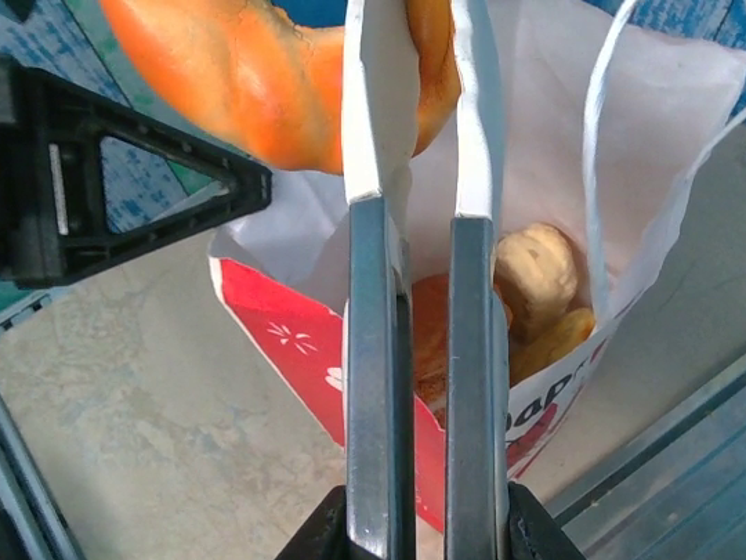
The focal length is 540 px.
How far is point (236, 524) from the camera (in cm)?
40.3
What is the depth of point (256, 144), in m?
0.14
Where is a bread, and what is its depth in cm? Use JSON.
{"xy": [536, 275], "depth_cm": 36.9}
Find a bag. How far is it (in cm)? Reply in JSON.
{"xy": [604, 172], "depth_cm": 30.5}
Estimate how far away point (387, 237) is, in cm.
9.1
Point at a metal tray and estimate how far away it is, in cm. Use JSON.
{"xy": [745, 483], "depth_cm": 39.4}
